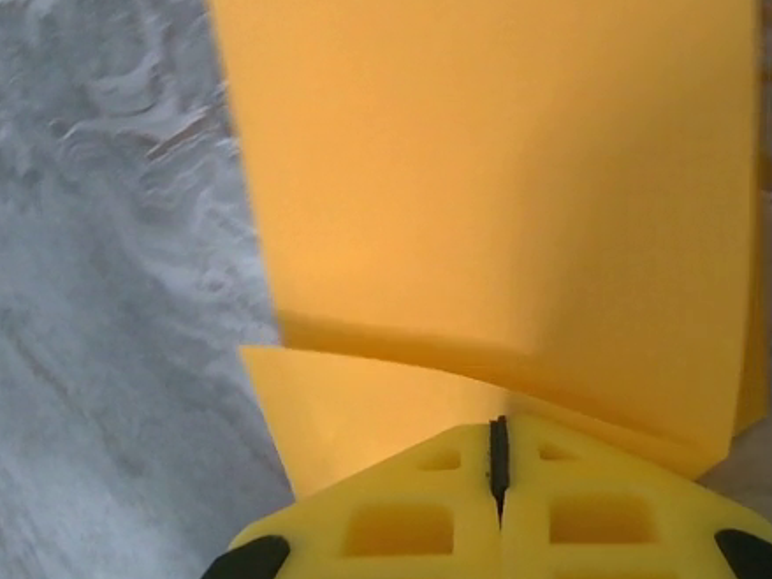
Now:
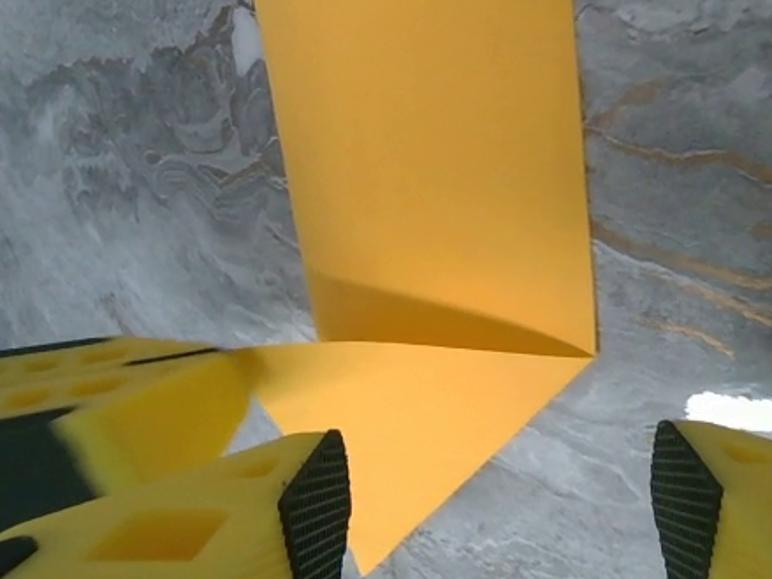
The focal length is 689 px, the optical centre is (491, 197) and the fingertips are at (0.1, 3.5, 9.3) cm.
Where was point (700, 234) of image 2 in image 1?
out of view
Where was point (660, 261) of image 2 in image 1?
out of view
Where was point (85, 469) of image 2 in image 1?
out of view
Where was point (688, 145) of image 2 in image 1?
out of view
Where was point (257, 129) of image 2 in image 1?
[202, 73]
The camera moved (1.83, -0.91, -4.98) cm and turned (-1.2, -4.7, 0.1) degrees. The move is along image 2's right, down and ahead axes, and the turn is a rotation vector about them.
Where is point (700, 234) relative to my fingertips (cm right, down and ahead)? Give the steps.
Same point in image 1: out of view, so can't triangulate
Depth ≈ 10.5 cm
Right of the camera = (x - centre x) × depth / focal length = (700 - 491) × 10.5 / 689 = 3.2 cm
Down from the camera = (y - centre y) × depth / focal length = (234 - 197) × 10.5 / 689 = 0.6 cm
From the fingertips = (right, down, depth) - fingertips = (3.2, 0.6, 10.5) - (0.1, 3.5, 9.3) = (3.1, -2.9, 1.2) cm
Between the fingers? no
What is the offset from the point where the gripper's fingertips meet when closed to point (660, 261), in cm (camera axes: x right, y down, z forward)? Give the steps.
Same point in image 1: out of view, so can't triangulate
Depth ≈ 11.2 cm
Right of the camera = (x - centre x) × depth / focal length = (660 - 491) × 11.2 / 689 = 2.7 cm
Down from the camera = (y - centre y) × depth / focal length = (261 - 197) × 11.2 / 689 = 1.0 cm
From the fingertips = (right, down, depth) - fingertips = (2.7, 1.0, 11.2) - (0.1, 3.5, 9.3) = (2.6, -2.5, 1.9) cm
Between the fingers? no
